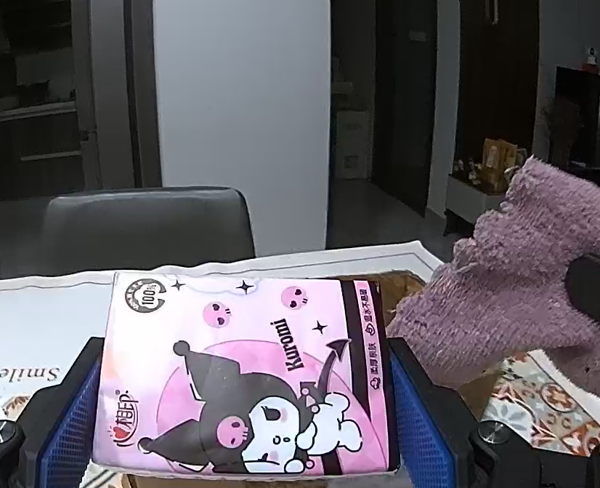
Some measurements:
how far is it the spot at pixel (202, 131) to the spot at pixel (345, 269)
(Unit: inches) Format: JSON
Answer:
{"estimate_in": 35}
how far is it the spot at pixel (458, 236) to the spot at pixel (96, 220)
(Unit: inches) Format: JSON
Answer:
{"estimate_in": 93}
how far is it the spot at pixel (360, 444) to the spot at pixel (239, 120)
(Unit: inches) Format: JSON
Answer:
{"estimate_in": 56}
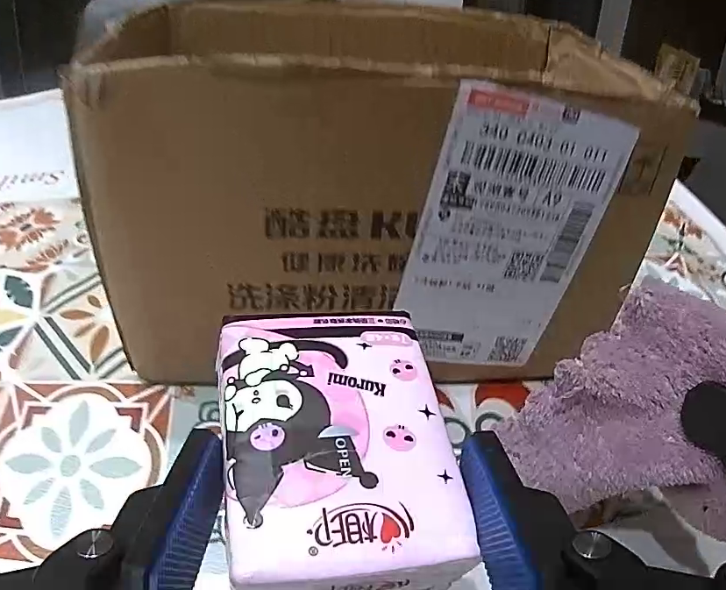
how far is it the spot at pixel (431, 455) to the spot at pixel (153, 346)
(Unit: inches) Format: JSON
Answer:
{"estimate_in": 6}
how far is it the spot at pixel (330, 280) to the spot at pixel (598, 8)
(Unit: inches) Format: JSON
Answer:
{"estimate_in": 113}
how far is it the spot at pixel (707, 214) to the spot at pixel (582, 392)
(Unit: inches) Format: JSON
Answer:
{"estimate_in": 15}
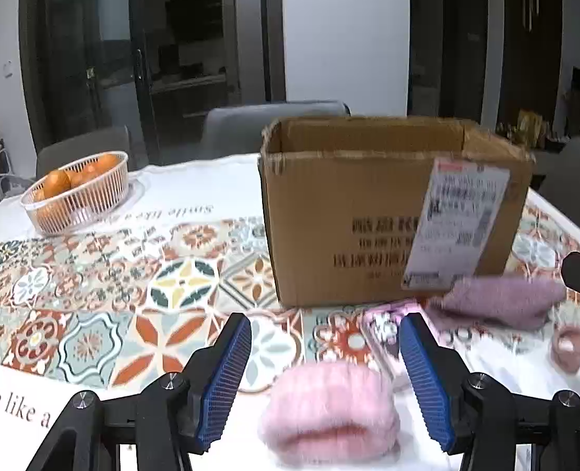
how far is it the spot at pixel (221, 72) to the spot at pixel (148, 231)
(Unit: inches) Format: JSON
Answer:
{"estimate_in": 125}
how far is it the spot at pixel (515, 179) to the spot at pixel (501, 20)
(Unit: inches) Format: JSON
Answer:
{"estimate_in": 103}
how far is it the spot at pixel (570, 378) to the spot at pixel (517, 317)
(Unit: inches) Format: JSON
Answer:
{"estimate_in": 3}
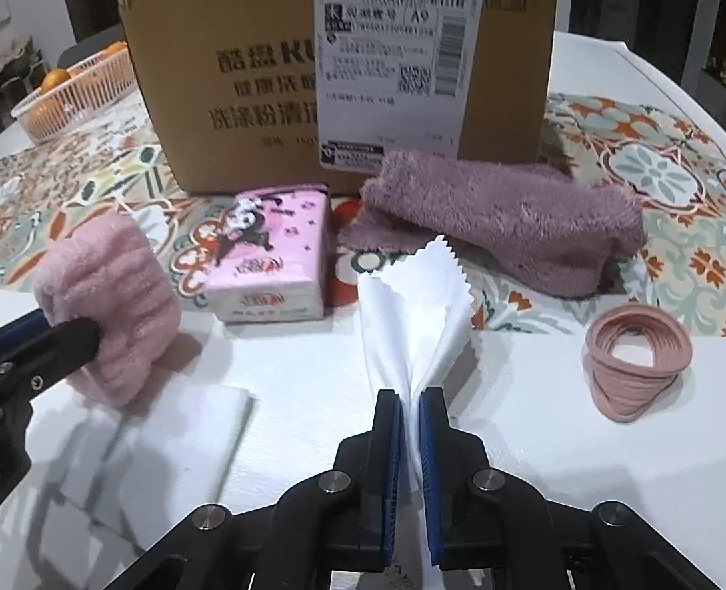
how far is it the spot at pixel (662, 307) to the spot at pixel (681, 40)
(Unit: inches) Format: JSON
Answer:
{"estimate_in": 115}
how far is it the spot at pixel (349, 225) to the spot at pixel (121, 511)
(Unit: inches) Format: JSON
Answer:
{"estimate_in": 7}
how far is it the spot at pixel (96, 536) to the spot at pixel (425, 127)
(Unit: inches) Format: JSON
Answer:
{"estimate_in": 9}
